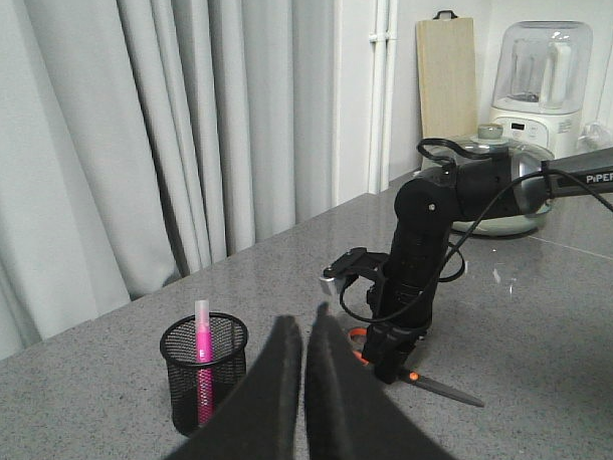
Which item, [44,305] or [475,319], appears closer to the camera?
[44,305]

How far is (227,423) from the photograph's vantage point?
7.1 centimetres

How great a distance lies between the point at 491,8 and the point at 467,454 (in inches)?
50.82

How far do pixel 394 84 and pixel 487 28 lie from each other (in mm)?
495

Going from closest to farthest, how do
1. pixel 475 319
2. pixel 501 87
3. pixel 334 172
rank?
pixel 475 319
pixel 334 172
pixel 501 87

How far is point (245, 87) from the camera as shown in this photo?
0.82 m

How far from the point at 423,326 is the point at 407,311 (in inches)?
1.32

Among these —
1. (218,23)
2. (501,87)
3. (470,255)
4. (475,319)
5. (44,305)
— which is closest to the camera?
(44,305)

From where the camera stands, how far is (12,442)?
51.4 cm

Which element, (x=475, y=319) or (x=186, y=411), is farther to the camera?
(x=475, y=319)

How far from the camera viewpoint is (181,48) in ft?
2.42

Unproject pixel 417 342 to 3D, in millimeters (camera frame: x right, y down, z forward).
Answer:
(145, 147, 657)

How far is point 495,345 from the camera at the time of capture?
2.143 feet

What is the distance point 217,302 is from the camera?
2.433 ft

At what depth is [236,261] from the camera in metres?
0.86

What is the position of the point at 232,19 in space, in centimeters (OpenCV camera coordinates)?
(-11.5, -32.7, 76.2)

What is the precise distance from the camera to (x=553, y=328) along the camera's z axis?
68.2 centimetres

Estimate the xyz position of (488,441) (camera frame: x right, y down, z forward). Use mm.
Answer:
(184, 213, 515)

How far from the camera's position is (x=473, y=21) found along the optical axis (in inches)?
52.53

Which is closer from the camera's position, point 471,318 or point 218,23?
point 471,318

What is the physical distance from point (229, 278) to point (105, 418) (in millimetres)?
302

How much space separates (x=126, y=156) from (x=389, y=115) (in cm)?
61.9

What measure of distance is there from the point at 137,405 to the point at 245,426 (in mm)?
547
